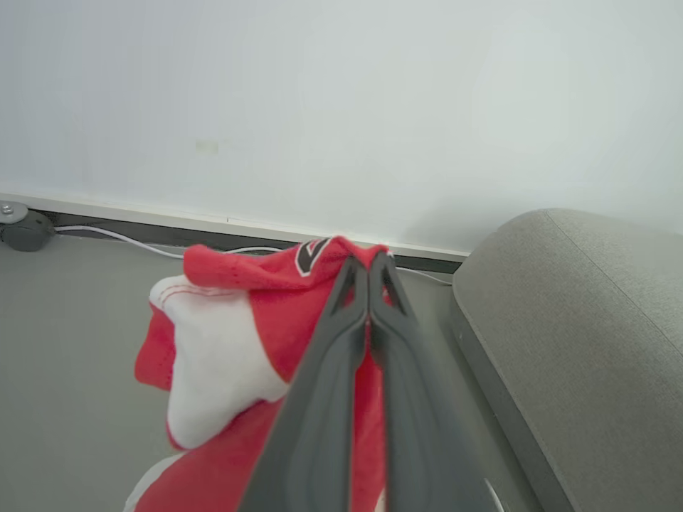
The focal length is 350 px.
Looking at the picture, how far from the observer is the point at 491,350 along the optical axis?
0.501 m

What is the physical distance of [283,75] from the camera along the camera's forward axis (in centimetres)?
41.3

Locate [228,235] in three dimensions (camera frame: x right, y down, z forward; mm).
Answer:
(-180, -34, 562)

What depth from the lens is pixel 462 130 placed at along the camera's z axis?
1.735ft

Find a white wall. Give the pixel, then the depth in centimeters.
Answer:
[356,99], 45.4 centimeters

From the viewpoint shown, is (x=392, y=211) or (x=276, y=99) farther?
(x=392, y=211)

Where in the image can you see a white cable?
(163, 253)

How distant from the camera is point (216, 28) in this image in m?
0.362

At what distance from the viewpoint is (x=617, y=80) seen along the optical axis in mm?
517

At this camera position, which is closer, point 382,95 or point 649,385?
point 649,385

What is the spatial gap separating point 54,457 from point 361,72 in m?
0.524

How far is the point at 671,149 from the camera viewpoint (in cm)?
65.7

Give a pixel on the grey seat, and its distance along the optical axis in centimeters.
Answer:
(625, 355), 35.5 centimeters

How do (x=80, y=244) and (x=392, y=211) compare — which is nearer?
(x=80, y=244)

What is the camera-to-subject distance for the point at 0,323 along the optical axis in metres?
0.383

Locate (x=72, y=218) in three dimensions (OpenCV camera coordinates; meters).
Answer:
(-0.363, -0.051, 0.474)

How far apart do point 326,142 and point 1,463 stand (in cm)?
48.5

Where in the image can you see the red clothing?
(233, 334)

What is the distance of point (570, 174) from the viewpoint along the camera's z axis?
2.143ft

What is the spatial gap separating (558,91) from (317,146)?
38.1 cm

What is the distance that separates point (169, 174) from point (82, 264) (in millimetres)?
166
